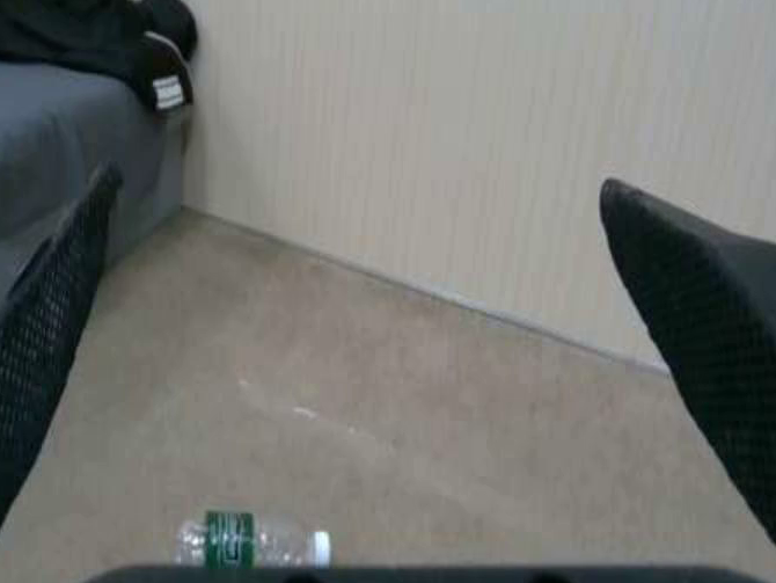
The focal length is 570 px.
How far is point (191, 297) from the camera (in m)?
1.09
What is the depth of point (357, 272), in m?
1.25
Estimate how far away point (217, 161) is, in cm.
133.0
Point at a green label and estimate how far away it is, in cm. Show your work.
Position in the image: (228, 547)
Endpoints: (207, 539), (253, 539)
Size in pixels = 253 - 207 = 46 px
True size ≈ 4.9 cm
Distance from the camera = focal length * true size / size in pixels = 570 * 4.9 / 46 = 60.7 cm
